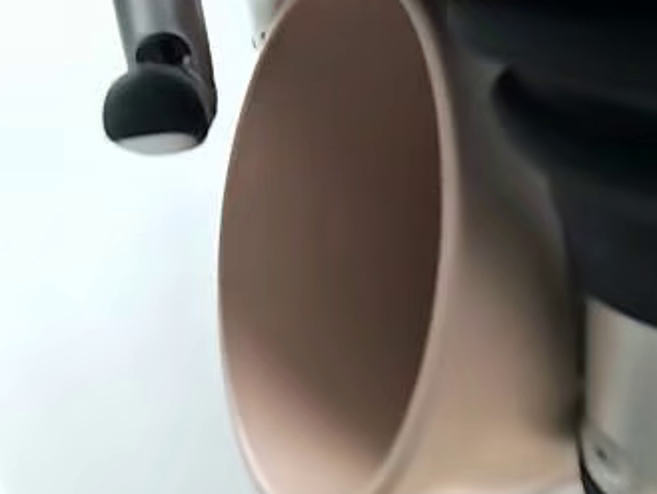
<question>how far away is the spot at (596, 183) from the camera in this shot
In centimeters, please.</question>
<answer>The camera is 5.5 cm from the spot at (596, 183).</answer>
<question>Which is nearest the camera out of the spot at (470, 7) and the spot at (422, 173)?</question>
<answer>The spot at (470, 7) is closest.</answer>
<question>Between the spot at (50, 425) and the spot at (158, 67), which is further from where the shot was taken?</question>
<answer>That's the spot at (50, 425).</answer>
